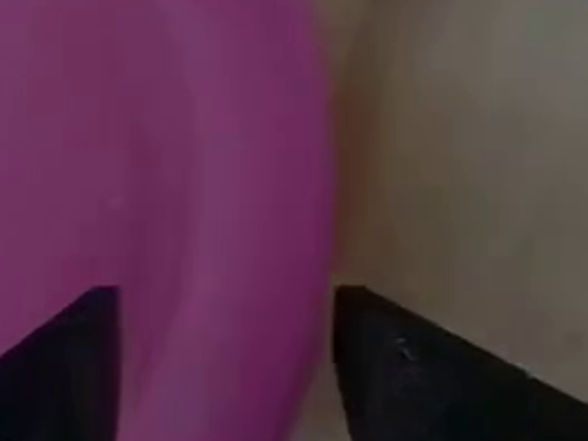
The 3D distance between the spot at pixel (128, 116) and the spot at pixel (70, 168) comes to 1.4 centimeters.
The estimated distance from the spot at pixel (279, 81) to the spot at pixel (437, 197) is 3.4 centimeters.
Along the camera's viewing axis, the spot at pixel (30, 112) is 12.5 centimeters out.
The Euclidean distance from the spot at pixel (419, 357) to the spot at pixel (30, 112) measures 8.2 centimeters.
